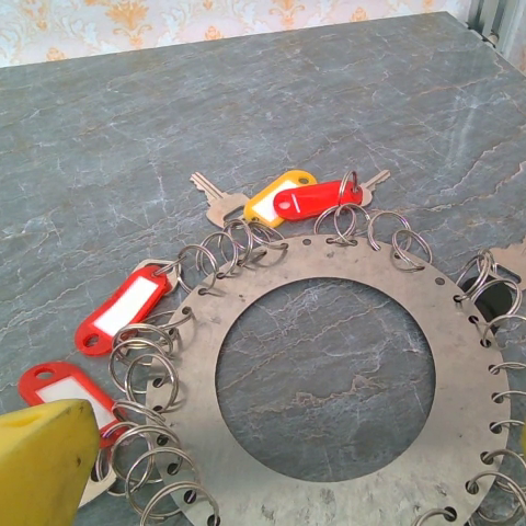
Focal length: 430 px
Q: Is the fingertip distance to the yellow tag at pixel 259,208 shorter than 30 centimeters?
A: yep
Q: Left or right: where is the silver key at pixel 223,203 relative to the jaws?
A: left
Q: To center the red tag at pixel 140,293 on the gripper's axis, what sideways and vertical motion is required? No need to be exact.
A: 8 centimeters left, 3 centimeters down
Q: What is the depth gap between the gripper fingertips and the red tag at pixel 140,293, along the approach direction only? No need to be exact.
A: 10 centimeters
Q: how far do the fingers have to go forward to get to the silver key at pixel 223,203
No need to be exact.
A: 16 centimeters
